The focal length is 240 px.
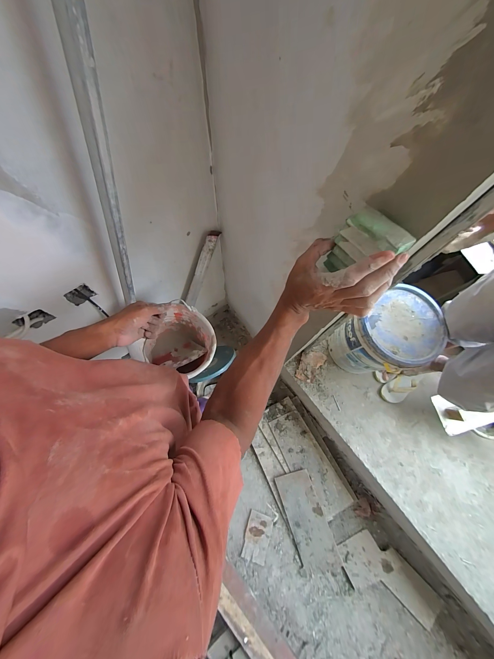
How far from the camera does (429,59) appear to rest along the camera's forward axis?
19.6 centimetres

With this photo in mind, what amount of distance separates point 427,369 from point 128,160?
1.29 meters

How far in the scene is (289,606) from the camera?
1.07m

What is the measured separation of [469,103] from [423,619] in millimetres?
1818

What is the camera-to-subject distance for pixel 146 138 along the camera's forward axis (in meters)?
0.45

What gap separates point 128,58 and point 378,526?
5.888 ft

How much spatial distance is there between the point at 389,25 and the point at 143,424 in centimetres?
43.6

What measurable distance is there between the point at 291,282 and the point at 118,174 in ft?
1.44

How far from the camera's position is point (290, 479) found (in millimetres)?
1186

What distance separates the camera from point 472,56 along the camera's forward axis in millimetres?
178

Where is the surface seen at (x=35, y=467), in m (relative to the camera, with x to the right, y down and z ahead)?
(-0.133, 0.087, 0.149)

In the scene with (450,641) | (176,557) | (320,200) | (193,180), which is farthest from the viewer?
(450,641)

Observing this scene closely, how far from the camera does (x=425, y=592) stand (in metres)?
1.09

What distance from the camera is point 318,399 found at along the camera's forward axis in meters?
1.09

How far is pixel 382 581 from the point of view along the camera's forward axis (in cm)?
110.6

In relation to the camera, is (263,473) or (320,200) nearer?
(320,200)

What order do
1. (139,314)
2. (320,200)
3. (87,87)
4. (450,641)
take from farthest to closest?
(450,641) > (139,314) > (320,200) > (87,87)

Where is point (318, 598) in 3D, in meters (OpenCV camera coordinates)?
(0.326, 1.232, 1.080)

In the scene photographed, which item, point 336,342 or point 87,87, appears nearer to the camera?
point 87,87

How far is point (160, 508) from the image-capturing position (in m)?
0.18

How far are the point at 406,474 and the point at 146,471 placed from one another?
47.94 inches

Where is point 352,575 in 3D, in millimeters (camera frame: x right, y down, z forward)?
(483, 1133, 1085)

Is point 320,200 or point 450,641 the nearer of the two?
point 320,200
